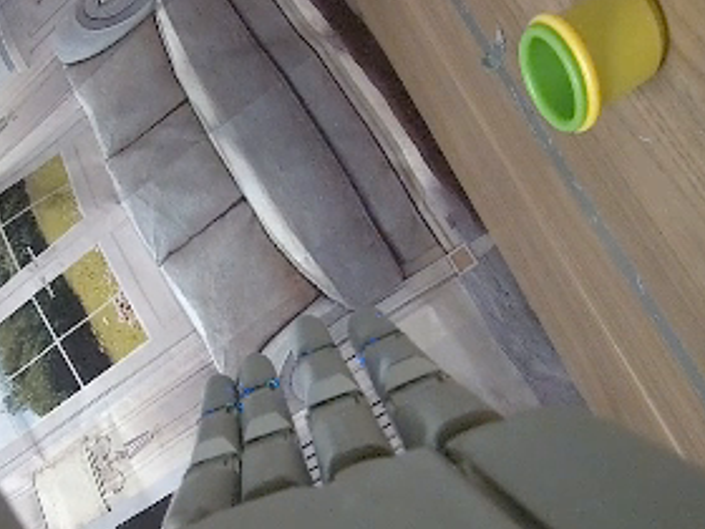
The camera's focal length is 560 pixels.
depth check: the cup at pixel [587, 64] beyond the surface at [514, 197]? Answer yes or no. no
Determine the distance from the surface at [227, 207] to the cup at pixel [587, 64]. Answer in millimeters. 512 millimeters
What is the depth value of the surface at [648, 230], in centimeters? 41.2 centimeters
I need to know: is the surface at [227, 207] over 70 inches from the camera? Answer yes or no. no
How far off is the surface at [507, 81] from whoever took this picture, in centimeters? 49.7 centimeters
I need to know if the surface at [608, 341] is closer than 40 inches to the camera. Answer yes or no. yes
